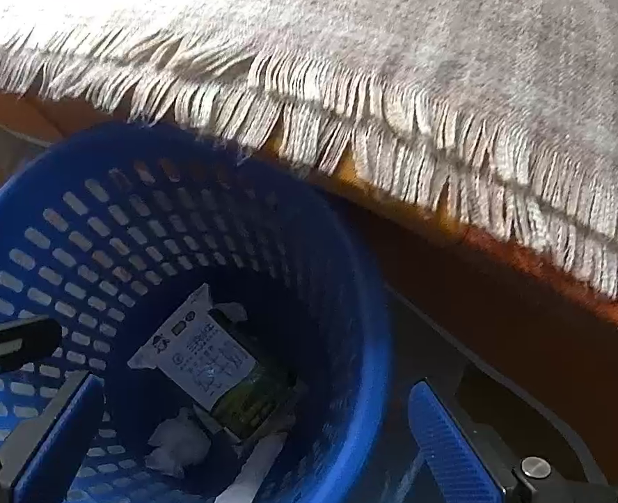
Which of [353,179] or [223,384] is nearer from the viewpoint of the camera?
[353,179]

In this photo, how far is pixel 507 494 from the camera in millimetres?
67

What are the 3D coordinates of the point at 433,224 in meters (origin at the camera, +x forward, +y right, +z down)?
(0.132, 0.040, -0.008)

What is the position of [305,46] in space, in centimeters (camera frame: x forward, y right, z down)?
(15.6, 0.1, -8.1)

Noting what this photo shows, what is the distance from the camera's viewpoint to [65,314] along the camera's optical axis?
293 millimetres

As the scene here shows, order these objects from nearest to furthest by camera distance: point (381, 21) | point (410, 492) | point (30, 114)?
point (381, 21)
point (30, 114)
point (410, 492)

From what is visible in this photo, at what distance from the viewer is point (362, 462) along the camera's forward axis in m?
0.148

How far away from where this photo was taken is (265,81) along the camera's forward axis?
151mm

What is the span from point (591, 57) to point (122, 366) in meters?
0.423

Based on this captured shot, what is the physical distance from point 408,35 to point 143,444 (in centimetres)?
37.9

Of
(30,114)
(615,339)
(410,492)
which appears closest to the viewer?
(615,339)

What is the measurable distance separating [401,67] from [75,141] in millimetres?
182

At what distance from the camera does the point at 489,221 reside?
0.420 ft

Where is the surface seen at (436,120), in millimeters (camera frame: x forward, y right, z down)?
(141, 45, -45)

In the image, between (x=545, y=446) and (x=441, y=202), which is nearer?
(x=441, y=202)

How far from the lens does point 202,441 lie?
14.42 inches

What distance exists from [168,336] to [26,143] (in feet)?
1.523

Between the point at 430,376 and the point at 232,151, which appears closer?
the point at 232,151

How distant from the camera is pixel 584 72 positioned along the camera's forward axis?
14.7 centimetres

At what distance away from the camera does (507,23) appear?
0.156m

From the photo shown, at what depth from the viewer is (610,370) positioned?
15.0cm

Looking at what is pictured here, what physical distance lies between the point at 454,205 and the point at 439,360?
0.304 m

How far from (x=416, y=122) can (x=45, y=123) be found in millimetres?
304
